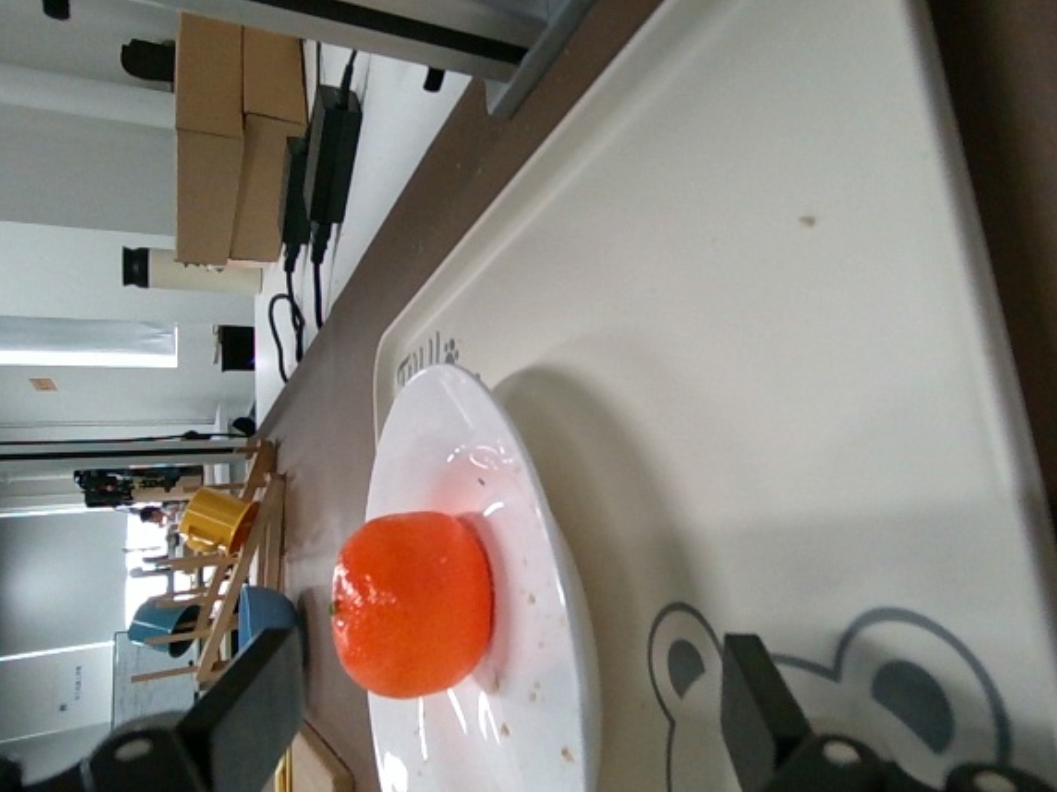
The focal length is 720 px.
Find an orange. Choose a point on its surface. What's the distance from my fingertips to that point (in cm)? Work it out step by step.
Where the fingertips would meet: pixel (517, 649), depth ~ 16.4 cm
Orange: pixel (409, 589), depth ~ 25.9 cm
Forward = object depth - fingertip depth = 25.9 - 16.4 = 9.5 cm
Right of the fingertips ~ -4.5 cm
Down from the fingertips ~ 1.3 cm
Total distance = sqrt(forward**2 + right**2 + down**2) = sqrt(9.5**2 + (-4.5)**2 + 1.3**2) = 10.6 cm
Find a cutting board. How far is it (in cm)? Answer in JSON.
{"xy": [324, 783], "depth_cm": 58.0}
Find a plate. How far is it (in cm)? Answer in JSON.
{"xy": [496, 750], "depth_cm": 28.8}
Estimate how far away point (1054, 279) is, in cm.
11.5
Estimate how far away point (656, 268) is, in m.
0.207
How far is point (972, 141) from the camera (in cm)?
12.8
